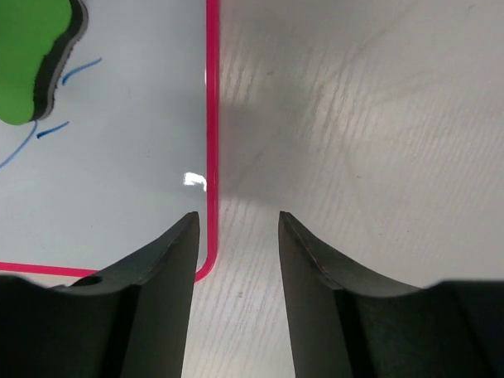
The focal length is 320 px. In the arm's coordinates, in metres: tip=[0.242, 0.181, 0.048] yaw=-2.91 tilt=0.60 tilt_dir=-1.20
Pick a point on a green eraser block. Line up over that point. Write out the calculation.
Green eraser block: pixel (34, 21)
Going straight down, the gripper lands at: (244, 195)
Gap right in the picture ≈ -0.094 m
Gap up in the picture ≈ 0.090 m
Picture right, in the arm's axes = (cos(yaw), sin(yaw)) = (cos(-2.91), sin(-2.91)) = (-0.973, -0.230)
Picture up, in the arm's axes = (-sin(yaw), cos(yaw)) = (0.230, -0.973)
Move = gap right × picture right + gap up × picture up = -0.094 × (-0.973, -0.230) + 0.090 × (0.230, -0.973) = (0.112, -0.066) m
Goal = tip + move = (0.242, 0.181) + (0.112, -0.066) = (0.354, 0.115) m
Distance to move = √(0.112² + (-0.066)²) = 0.130 m
Already lined up (within 0.02 m)? 0.130 ≥ 0.02, so no
